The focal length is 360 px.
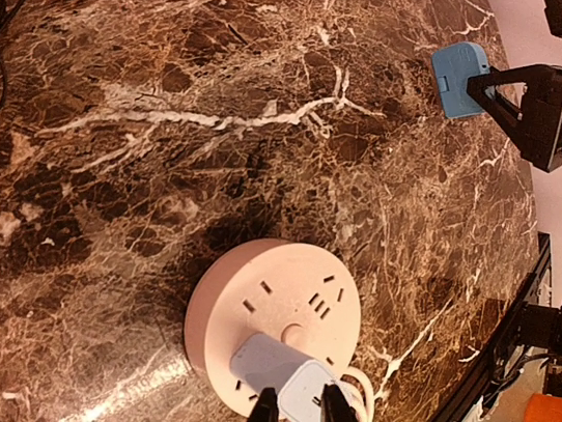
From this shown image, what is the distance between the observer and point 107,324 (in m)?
0.154

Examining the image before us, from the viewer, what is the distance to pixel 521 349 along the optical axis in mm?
425

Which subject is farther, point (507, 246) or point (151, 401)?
point (507, 246)

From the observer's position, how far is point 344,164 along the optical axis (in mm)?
237

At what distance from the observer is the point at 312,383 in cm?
13.2

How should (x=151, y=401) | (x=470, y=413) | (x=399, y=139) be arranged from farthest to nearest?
(x=470, y=413), (x=399, y=139), (x=151, y=401)

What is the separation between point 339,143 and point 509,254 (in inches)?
13.46

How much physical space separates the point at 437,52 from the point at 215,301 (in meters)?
0.286

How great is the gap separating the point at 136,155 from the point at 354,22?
0.627ft

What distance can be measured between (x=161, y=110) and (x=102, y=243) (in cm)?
7.1

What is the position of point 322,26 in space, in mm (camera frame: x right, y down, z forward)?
(29, -130, 227)

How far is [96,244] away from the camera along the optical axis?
0.152 metres

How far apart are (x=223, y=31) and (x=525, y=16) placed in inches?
20.47

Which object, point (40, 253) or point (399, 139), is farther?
point (399, 139)

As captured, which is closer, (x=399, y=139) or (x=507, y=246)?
(x=399, y=139)

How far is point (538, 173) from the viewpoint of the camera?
520mm

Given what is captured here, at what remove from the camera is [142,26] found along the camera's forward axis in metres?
0.160

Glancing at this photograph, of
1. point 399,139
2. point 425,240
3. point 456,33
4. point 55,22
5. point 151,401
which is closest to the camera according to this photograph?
point 55,22

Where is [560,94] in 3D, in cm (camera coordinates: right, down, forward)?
(16.8, -7.1, 16.0)

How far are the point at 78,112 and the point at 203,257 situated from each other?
9.7 cm

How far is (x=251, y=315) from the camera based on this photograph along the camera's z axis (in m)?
0.165

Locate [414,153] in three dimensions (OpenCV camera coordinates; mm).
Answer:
(112, -48, 282)

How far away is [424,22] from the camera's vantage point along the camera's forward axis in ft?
0.984
